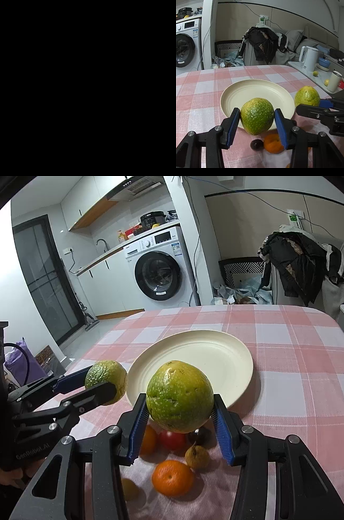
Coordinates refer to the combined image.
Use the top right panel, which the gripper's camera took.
- the rough dark-green fruit at pixel (257, 116) width (real): 4.6 cm
- less depth (the pink checked cloth at pixel (190, 97) vs the rough dark-green fruit at pixel (257, 116)): the rough dark-green fruit
- the washing machine at pixel (182, 46) distance to camera: 103.8 cm
- camera-to-cup at pixel (334, 81) distance: 47.9 cm
